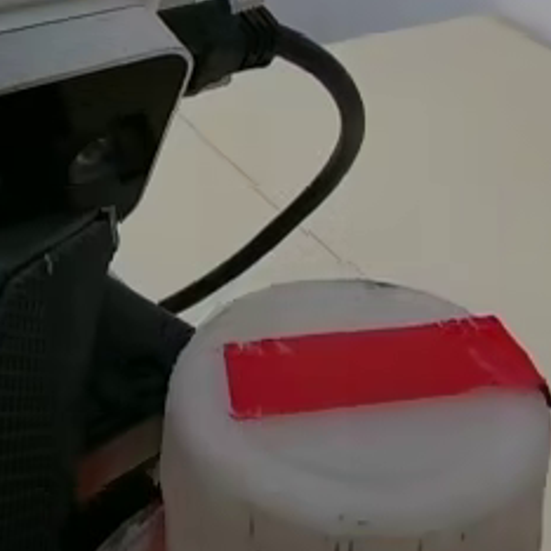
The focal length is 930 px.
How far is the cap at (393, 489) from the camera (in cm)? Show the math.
Real span ≈ 3.7 cm
Opposite edges: (163, 489), (545, 489)
Span in pixels = 545 - 163 = 382 px
Distance = focal length * real span / span in pixels = 930 * 3.7 / 382 = 9.0 cm
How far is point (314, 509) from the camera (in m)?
0.079
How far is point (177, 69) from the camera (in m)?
0.130
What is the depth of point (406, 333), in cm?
9.5
